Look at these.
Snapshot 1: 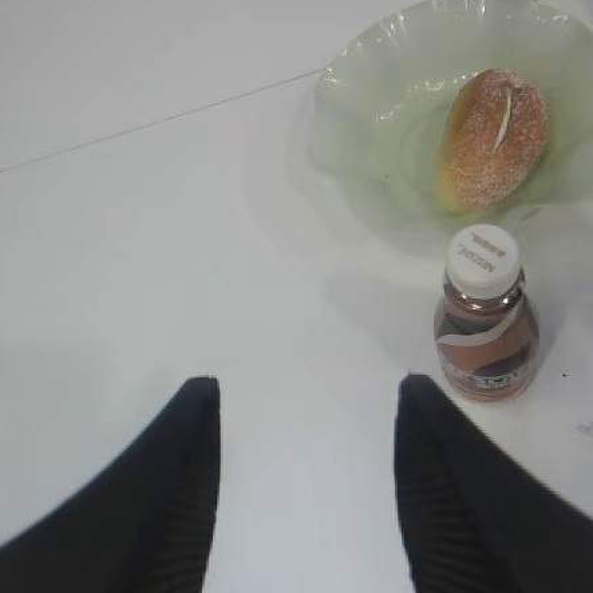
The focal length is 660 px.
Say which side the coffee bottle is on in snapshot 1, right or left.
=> right
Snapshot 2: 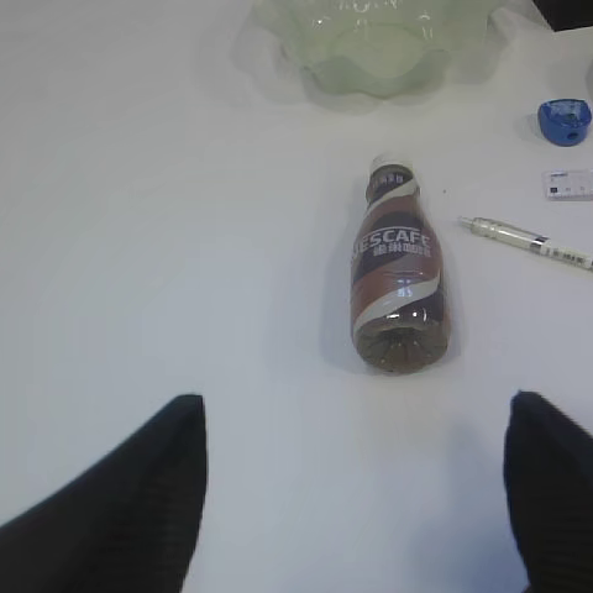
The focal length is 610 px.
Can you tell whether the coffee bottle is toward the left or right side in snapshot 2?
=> right
